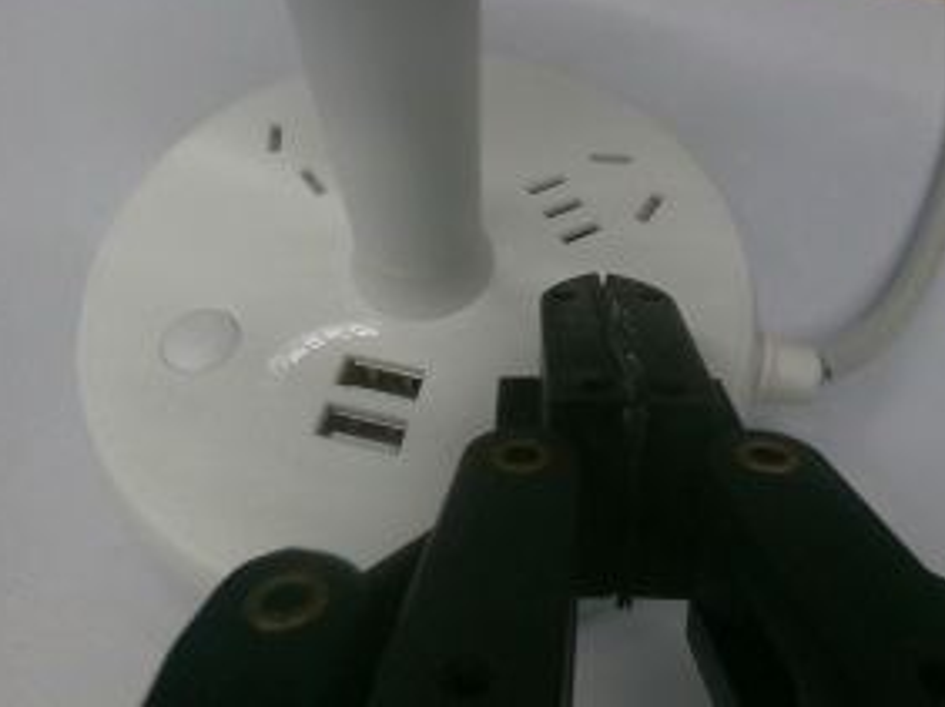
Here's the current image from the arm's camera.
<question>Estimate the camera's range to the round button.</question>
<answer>around 4.7 in</answer>
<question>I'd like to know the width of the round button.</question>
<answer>around 0.5 in</answer>
